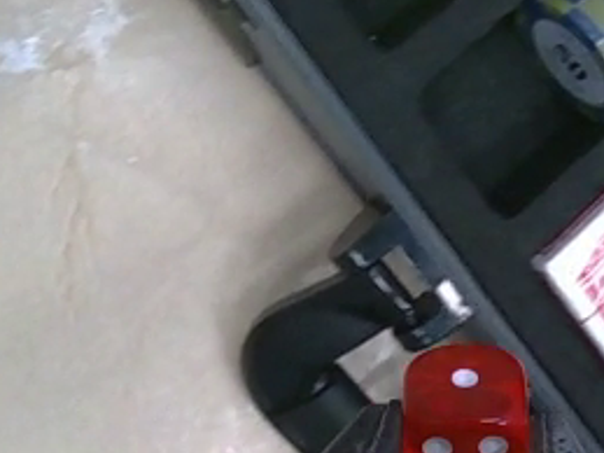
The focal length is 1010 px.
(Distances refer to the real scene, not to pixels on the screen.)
measured distance the spot at pixel x=574, y=283 to the spot at pixel x=399, y=421 ... 5.1in
dist the spot at pixel x=341, y=398 to the spot at pixel x=299, y=377 ... 0.5in
the spot at pixel x=341, y=398 depth value ... 10.9in
the spot at pixel x=574, y=283 depth (from camera) ... 9.8in
distance to the spot at pixel x=166, y=423 minus distance to the spot at pixel x=399, y=421 ... 6.1in
depth gap the spot at pixel x=143, y=402 vs the spot at pixel x=262, y=50 ... 1.8in
the spot at pixel x=299, y=377 depth value ... 10.8in
